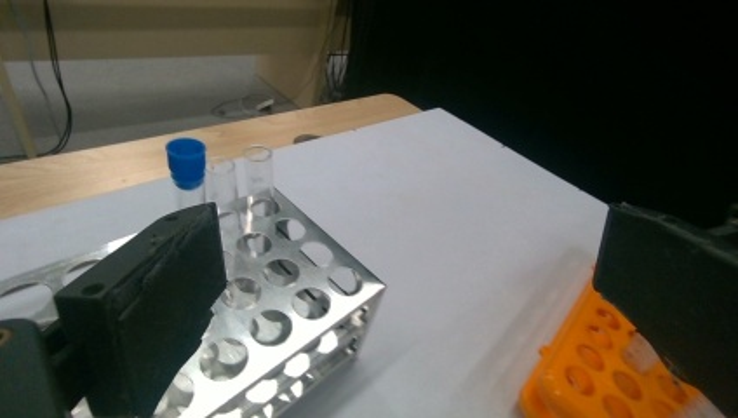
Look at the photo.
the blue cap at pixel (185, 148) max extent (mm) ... 23
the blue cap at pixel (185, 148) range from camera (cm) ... 16.5
